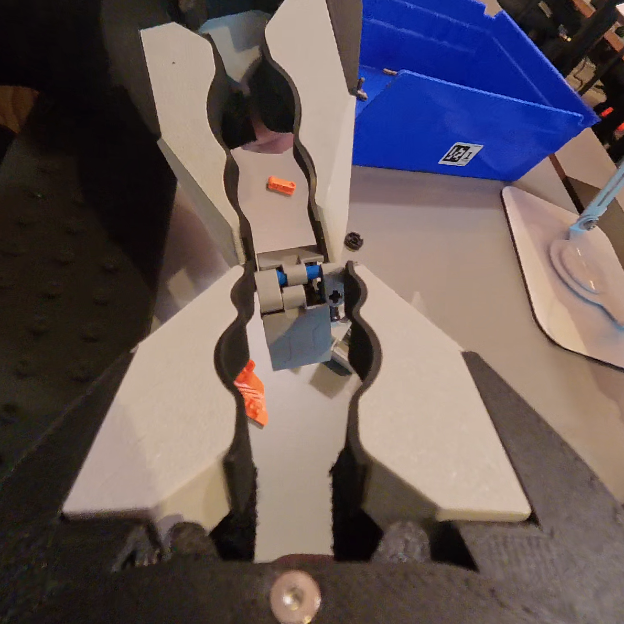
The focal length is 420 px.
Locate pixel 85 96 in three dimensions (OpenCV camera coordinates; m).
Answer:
(-0.159, -0.151, 0.290)

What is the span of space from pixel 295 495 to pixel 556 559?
0.189m

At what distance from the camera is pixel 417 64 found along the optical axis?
1.832ft

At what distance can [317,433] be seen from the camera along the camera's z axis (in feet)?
0.835

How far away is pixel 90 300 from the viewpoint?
0.712 ft

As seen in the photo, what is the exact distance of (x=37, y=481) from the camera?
6.5cm

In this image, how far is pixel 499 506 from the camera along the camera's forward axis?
6.4 centimetres

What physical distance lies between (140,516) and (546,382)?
0.376 m

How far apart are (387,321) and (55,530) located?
0.076m

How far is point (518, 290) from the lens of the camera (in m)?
0.418

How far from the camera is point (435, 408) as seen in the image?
80 mm

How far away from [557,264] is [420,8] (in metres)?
0.337

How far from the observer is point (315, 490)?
23.6 cm

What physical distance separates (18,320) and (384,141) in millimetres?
330

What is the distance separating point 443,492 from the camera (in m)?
0.066

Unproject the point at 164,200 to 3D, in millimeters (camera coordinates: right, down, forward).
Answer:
(-97, -74, 274)

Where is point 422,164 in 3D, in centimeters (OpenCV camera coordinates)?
(11.7, -15.5, 44.8)
